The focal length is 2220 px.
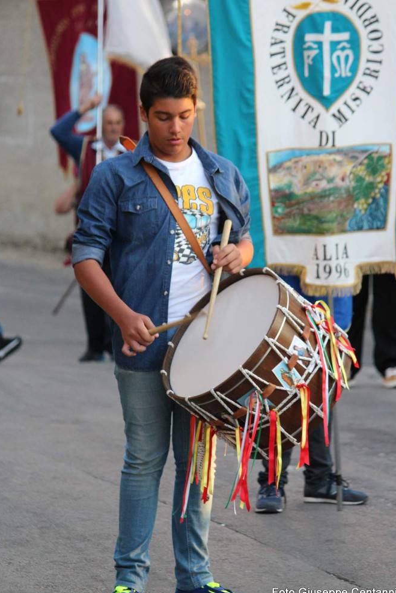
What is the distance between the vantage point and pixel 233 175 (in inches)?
307

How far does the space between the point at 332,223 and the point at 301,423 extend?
321 cm

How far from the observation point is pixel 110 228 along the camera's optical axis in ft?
24.3

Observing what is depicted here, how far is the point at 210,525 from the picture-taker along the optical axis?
9.65 m

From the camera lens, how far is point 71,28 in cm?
2451

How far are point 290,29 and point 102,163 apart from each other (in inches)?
130

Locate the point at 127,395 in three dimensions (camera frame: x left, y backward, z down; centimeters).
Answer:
(24, -749, 33)

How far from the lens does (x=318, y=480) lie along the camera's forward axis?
1044 centimetres

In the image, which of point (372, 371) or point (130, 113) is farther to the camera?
point (130, 113)

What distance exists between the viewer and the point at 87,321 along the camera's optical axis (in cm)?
1839

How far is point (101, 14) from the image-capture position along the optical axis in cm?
1886

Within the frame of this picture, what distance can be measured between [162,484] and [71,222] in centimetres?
2250

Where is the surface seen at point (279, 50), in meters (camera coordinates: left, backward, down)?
(-0.39, -10.56, -1.17)

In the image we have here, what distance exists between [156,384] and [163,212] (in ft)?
1.91

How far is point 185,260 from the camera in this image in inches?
294

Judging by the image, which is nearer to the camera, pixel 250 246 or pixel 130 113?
pixel 250 246

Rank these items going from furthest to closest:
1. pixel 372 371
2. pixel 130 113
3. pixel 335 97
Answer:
pixel 130 113, pixel 372 371, pixel 335 97

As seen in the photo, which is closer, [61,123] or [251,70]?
[251,70]

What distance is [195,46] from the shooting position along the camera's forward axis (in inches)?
904

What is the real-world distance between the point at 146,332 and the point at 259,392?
16.3 inches

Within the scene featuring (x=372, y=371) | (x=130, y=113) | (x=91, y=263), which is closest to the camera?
(x=91, y=263)

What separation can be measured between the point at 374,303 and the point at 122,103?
8.99 meters

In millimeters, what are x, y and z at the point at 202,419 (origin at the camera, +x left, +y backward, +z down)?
(-16, -7325, 405)
